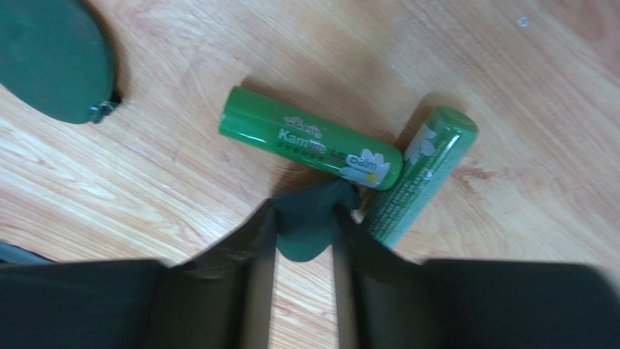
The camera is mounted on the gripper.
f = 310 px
In camera coordinates, the dark green round compact seen at column 311, row 234 has a depth of 14.2 cm.
In camera coordinates, the spot at pixel column 129, row 77 has a depth of 11.9 cm.
In camera coordinates, the spot at pixel column 439, row 92 has a depth of 11.4 cm.
In camera coordinates, the spot at pixel column 478, row 171 has a depth of 13.2 cm.
In camera coordinates, the spot at pixel column 140, row 245 has a depth of 17.9 cm.
In camera coordinates, the spot at pixel column 172, row 198 has a depth of 15.5 cm.
In the real scene, the spot at pixel column 269, row 292 and the spot at pixel column 85, row 95 are separated by 9.9 cm, point to point.
